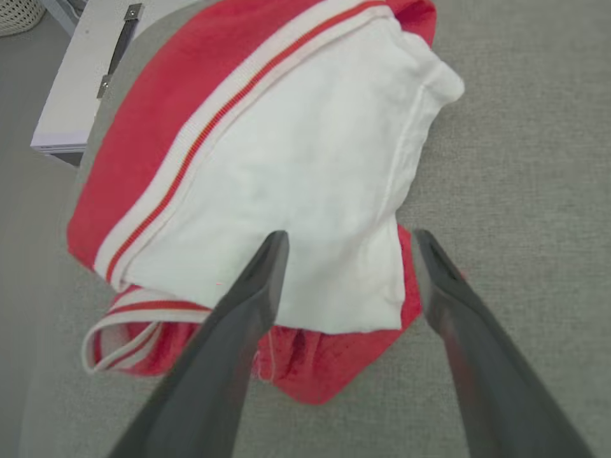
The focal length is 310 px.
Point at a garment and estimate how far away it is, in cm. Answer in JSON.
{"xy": [286, 99], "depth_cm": 11.6}
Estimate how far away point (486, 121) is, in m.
0.168
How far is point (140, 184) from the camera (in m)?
0.117
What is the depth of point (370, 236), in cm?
13.5
